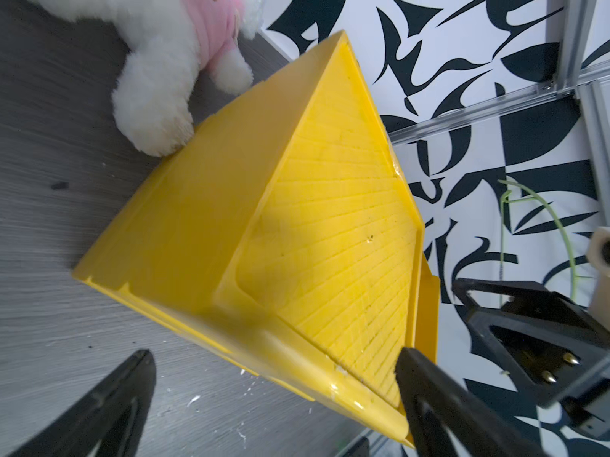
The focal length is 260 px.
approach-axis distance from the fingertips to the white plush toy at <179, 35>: 24 centimeters.
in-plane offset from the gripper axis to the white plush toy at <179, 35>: Left: 9 centimeters, up: 13 centimeters.
